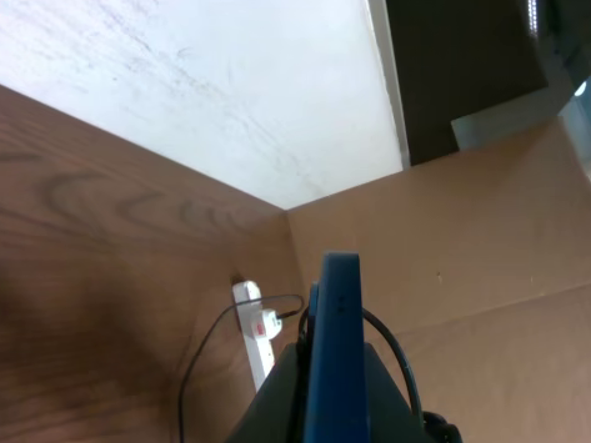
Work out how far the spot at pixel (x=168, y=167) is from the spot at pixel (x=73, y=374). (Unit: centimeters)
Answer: 35.1 cm.
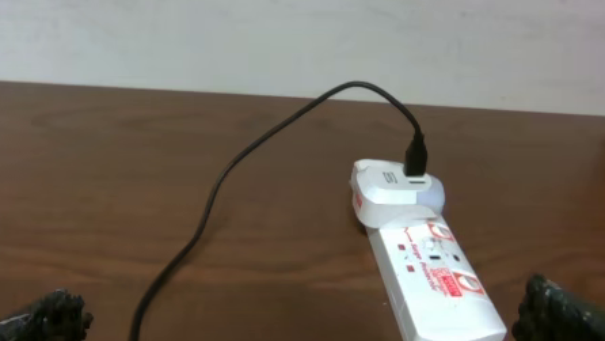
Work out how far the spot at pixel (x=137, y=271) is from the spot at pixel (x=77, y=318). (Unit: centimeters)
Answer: 24.2 cm.
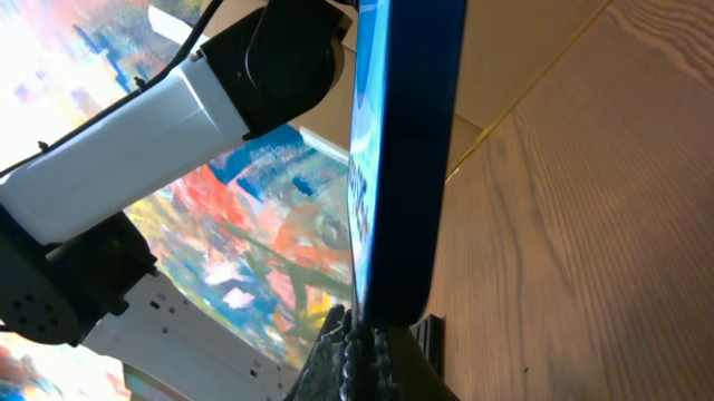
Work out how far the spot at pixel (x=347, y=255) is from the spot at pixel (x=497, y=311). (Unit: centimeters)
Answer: 64.6 cm.
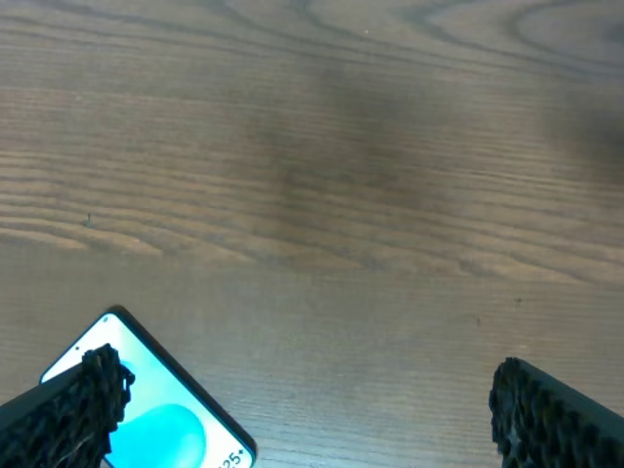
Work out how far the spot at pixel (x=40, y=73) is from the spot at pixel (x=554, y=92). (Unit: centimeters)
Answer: 47.1 cm.
